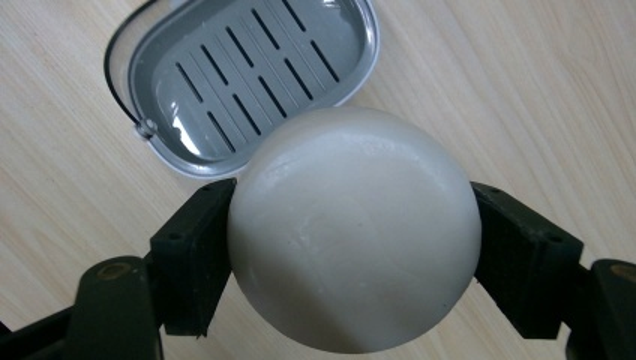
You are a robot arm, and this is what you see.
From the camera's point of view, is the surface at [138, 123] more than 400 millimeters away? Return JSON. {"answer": false}
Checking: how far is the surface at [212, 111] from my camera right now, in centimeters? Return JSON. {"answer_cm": 20.4}
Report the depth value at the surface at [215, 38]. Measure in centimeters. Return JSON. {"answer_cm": 19.7}
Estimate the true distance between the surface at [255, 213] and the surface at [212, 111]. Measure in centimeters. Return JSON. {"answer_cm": 14.6}
